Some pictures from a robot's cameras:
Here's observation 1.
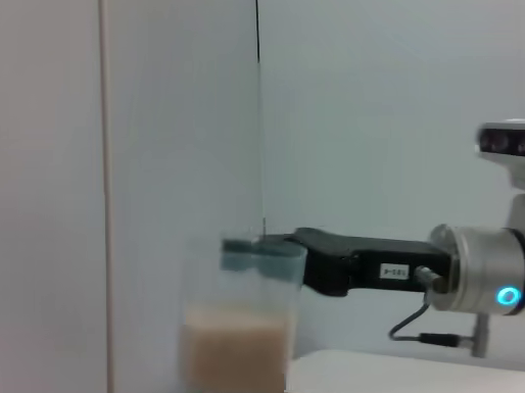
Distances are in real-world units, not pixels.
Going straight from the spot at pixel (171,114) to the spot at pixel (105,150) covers 0.136 m.
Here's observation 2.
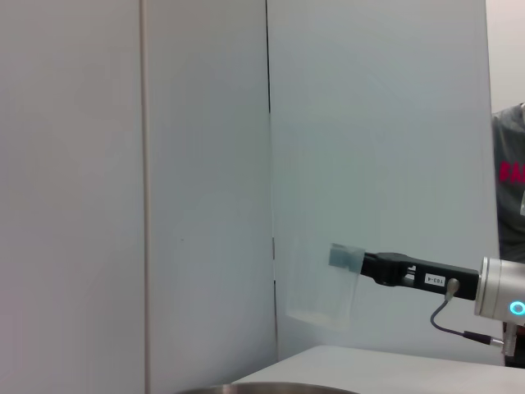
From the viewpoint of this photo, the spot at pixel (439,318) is 0.817 m away.
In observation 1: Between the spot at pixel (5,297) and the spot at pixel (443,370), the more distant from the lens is the spot at pixel (443,370).
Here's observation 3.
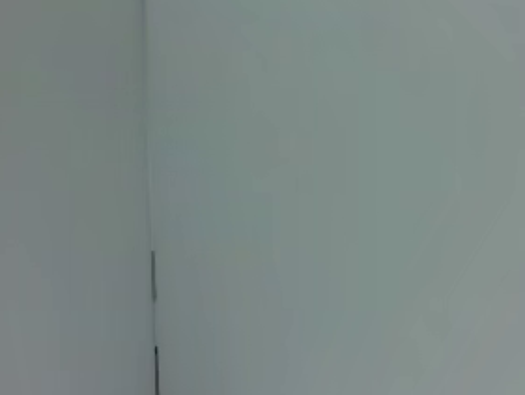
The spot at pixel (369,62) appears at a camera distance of 0.908 m.
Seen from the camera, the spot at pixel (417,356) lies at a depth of 0.887 m.
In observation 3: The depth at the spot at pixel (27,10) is 0.778 m.
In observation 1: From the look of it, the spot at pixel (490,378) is 0.764 m from the camera.
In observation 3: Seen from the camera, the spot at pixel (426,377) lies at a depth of 0.885 m.
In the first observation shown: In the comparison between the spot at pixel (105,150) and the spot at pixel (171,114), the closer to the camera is the spot at pixel (105,150).
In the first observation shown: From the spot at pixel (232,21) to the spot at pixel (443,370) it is 0.552 m.
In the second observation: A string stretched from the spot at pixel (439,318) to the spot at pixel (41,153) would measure 0.649 m.
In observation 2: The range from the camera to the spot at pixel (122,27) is 0.597 m.
